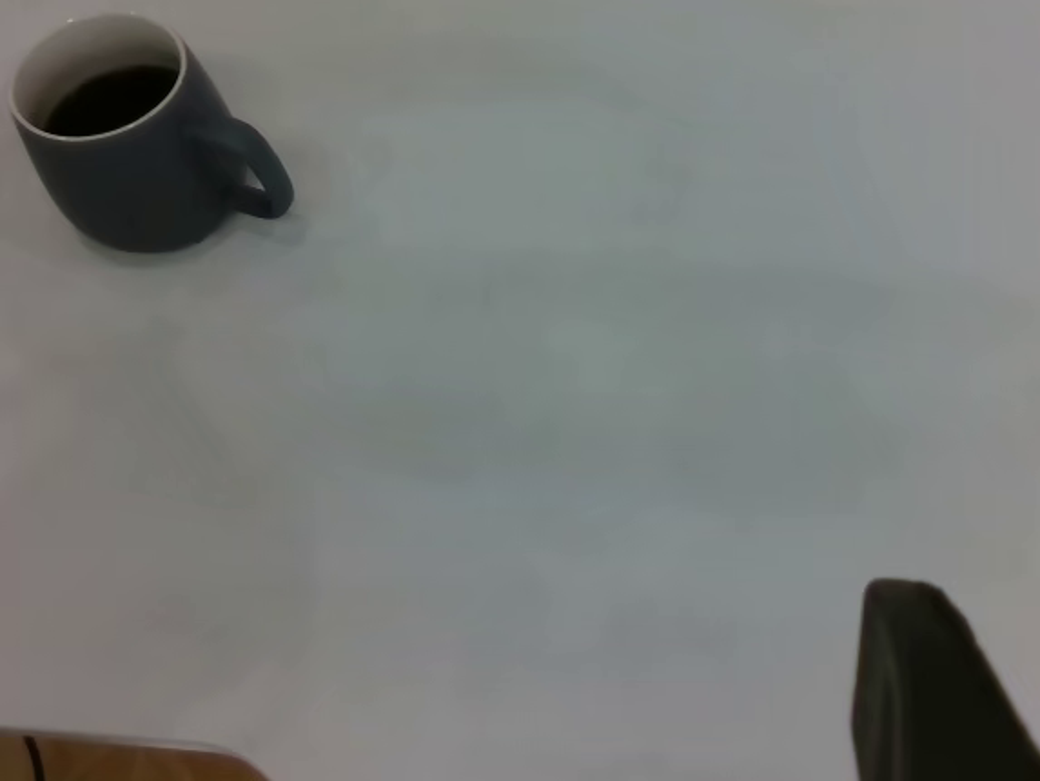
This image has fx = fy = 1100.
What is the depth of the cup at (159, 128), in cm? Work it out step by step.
Real size ≈ 9.9 cm
Edge pixels: (62, 210), (213, 85)
Apparent size = √((213 - 62)² + (210 - 85)²) = 196 px
Depth = focal length × real size / apparent size = 1100 × 9.9 / 196 = 55.6 cm
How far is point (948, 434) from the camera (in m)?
0.524
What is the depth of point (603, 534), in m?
0.499
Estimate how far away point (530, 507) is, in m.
0.506
